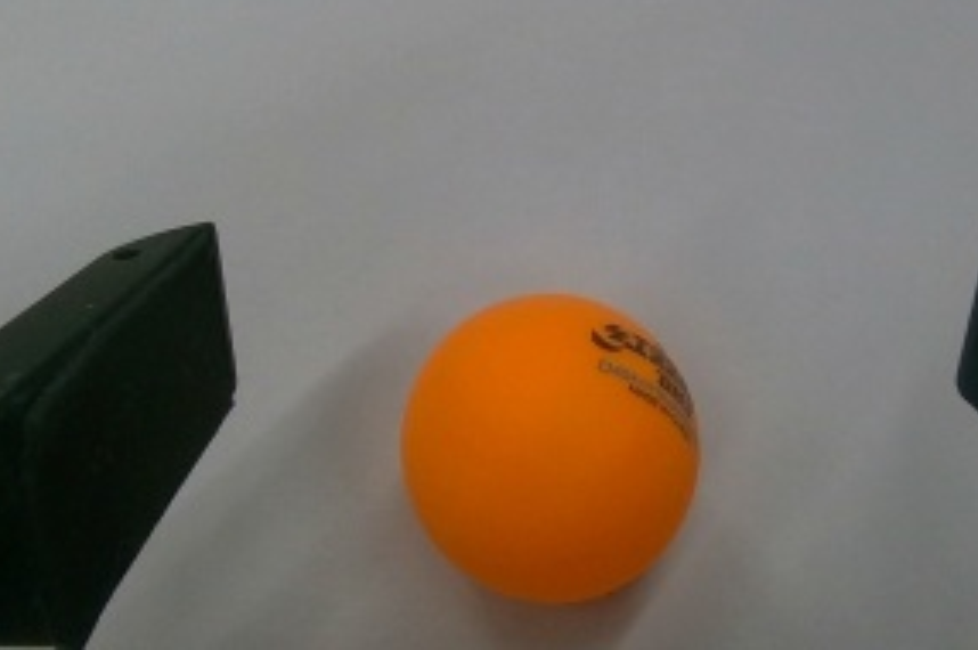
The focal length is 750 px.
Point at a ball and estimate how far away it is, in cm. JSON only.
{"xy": [555, 446], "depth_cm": 8.7}
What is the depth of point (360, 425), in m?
0.121
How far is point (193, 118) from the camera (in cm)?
15.4
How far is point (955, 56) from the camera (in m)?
0.189
